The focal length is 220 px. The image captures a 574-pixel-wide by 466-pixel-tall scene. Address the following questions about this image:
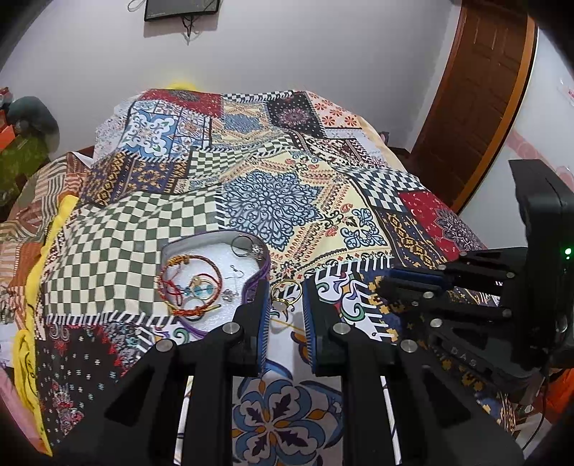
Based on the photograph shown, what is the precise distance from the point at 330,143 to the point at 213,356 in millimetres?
576

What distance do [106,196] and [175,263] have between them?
0.741 feet

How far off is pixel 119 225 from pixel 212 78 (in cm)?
120.5

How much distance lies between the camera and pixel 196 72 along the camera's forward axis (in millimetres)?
936

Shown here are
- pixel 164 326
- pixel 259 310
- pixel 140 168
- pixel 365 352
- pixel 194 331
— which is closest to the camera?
pixel 365 352

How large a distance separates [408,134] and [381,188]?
2.07 m

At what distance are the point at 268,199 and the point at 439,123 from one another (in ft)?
6.73

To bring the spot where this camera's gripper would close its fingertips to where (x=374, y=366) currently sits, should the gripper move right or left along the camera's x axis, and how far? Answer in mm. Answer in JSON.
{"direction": "right", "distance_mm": 28}

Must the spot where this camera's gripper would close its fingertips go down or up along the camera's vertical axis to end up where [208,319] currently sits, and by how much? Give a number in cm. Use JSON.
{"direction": "down", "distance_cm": 3.2}

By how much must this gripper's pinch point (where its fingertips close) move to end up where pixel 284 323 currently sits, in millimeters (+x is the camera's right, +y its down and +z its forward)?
(-2, 35, 26)

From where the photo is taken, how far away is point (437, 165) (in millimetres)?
1597

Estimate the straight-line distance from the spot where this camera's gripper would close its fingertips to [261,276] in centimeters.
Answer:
5.1

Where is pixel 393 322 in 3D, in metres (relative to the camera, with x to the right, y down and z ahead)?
(0.085, 0.073, 0.151)

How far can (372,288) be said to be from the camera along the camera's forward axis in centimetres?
17.5

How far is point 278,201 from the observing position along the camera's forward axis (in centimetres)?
26.5

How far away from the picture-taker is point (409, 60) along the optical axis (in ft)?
3.83

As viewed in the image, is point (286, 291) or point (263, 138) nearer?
point (286, 291)

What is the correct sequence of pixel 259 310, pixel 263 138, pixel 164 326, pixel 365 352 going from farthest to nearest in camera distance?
1. pixel 263 138
2. pixel 164 326
3. pixel 259 310
4. pixel 365 352

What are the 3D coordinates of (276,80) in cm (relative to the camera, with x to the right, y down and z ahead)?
(-7.1, -93.9, 114.2)

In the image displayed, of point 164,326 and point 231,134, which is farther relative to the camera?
point 231,134

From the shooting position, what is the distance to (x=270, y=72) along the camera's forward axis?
3.559 ft

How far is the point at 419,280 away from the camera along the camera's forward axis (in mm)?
147

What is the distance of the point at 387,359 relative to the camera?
0.06 metres

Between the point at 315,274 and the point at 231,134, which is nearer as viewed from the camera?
the point at 315,274

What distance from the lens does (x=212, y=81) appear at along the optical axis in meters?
1.01

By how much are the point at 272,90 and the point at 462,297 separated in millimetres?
1429

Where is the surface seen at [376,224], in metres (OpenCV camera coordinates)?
(0.098, -0.007, 0.233)
